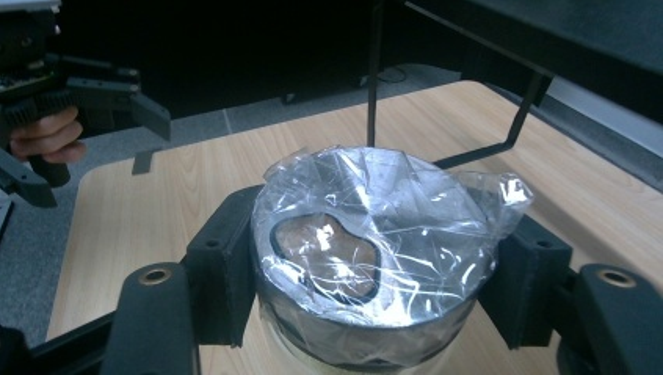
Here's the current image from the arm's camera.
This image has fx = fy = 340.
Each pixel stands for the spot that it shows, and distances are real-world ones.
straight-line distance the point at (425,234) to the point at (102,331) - 7 cm
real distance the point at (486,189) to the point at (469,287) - 3 cm
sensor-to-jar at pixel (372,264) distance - 7 cm
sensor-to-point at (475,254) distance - 8 cm
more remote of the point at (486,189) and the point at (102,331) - The point at (486,189)
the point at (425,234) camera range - 8 cm
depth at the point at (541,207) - 40 cm
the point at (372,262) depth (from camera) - 7 cm
